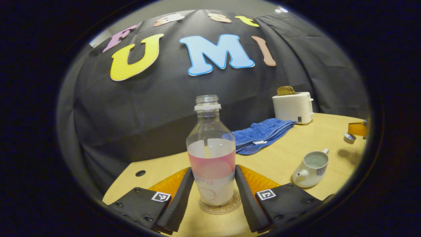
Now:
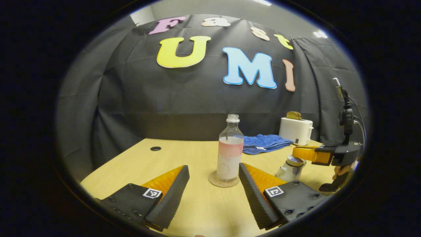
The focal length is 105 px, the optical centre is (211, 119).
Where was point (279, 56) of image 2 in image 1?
[246, 33]
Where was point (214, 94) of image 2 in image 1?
[181, 93]
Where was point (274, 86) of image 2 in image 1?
[252, 64]
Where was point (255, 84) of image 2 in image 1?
[228, 67]
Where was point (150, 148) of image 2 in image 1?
[136, 174]
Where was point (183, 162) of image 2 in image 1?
hidden
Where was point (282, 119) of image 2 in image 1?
[273, 98]
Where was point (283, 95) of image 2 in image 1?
[264, 72]
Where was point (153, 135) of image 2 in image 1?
[136, 157]
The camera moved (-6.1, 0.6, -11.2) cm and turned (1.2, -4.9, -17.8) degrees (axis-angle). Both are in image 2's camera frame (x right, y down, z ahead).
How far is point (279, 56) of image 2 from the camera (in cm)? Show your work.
Match in image 1: (246, 33)
Lens distortion: too large to triangulate
Estimated depth ≈ 52.6 cm
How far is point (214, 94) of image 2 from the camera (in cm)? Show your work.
Match in image 1: (181, 93)
Lens distortion: too large to triangulate
Estimated depth ≈ 53.7 cm
